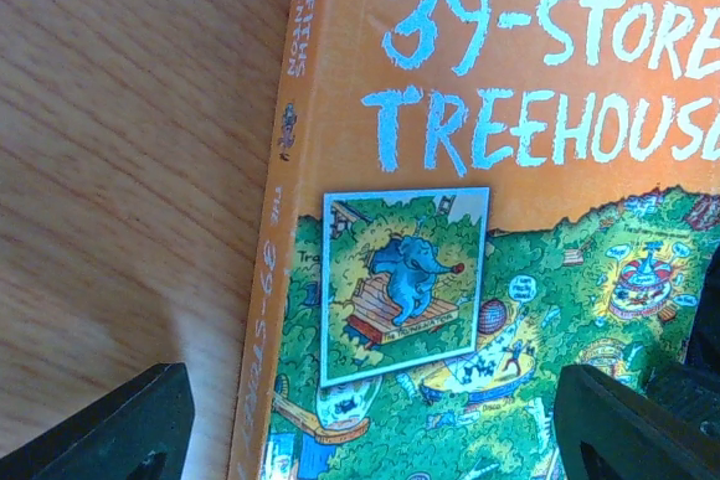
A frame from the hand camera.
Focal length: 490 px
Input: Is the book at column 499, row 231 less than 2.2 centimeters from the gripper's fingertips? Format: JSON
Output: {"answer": false}
